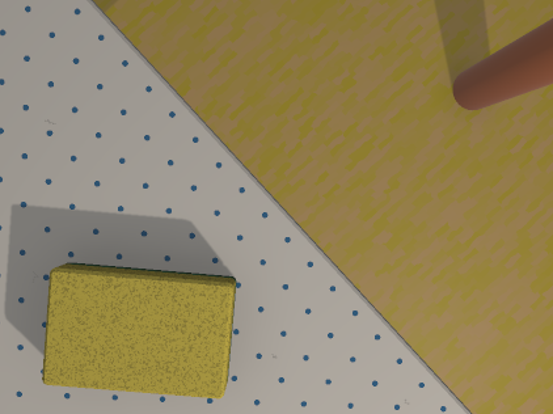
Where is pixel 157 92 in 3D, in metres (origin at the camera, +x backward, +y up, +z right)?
(-0.393, 0.072, -0.074)

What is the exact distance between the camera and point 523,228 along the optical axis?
52.65 inches

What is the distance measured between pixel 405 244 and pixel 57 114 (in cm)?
104.6

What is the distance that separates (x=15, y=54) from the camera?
0.393m

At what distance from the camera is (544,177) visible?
133.2cm

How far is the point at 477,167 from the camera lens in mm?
1332

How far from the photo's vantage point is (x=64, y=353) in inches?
14.73

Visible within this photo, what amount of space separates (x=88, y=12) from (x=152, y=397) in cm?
24.7

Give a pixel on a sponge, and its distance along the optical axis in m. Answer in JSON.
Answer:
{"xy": [139, 330], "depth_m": 0.373}

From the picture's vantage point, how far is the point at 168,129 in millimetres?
394

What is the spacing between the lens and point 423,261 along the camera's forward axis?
4.408 feet

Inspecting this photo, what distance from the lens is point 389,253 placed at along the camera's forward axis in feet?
4.408

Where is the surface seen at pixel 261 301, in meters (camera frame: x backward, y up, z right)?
(-0.399, -0.061, -0.009)
